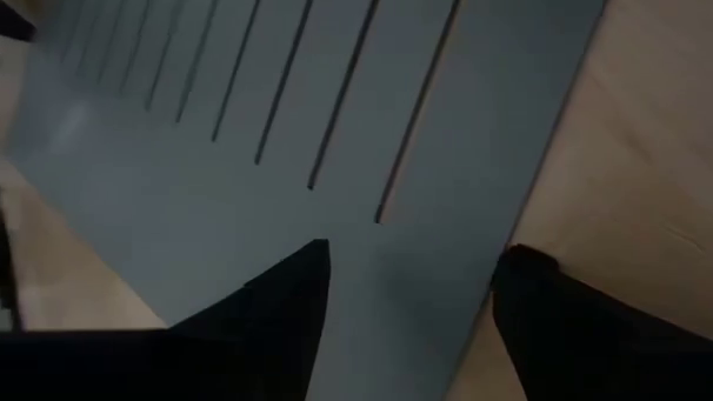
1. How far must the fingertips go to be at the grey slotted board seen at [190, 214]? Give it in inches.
4.5 in
